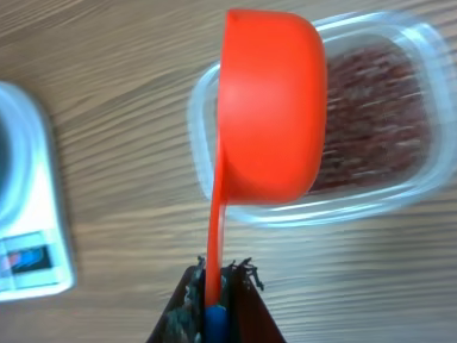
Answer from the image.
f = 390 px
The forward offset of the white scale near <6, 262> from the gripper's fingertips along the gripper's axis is 0.229 meters.
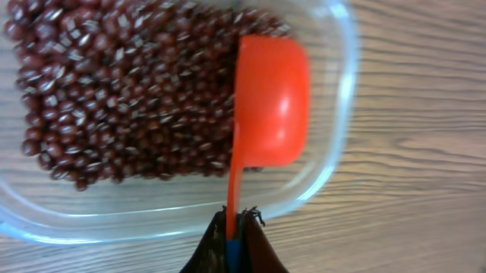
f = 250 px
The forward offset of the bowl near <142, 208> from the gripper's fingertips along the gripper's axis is 0.072 meters.
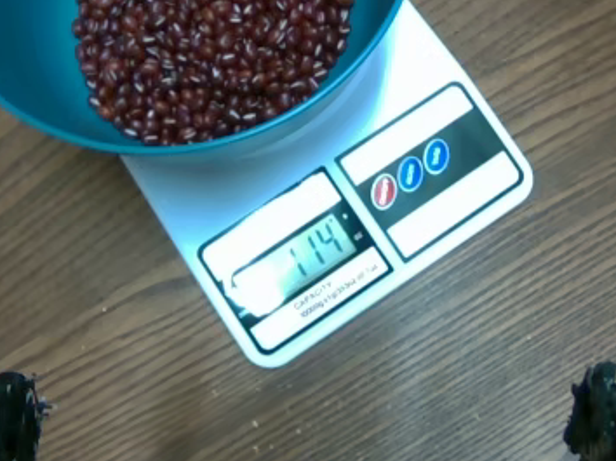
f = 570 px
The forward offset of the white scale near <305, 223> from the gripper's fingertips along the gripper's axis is 0.150 meters.
